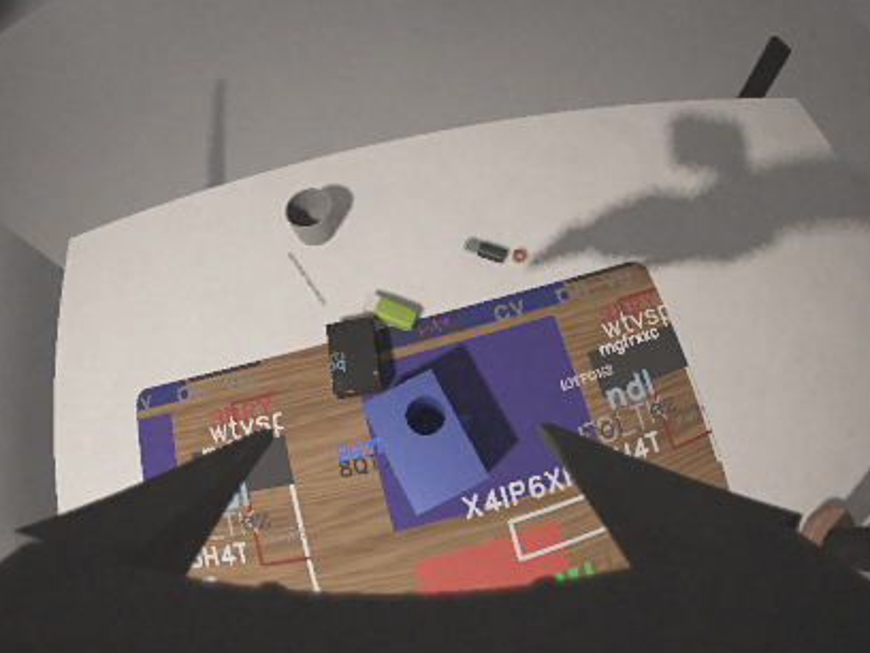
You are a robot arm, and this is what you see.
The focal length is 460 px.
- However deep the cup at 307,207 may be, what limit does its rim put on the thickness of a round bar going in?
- ~4.6 cm
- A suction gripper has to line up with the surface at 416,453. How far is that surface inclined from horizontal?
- ~0 degrees
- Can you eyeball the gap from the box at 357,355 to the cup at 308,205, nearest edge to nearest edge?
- ~9.9 cm
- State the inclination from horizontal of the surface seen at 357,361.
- ~0 degrees
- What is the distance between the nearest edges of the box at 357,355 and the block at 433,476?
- ~1.4 cm
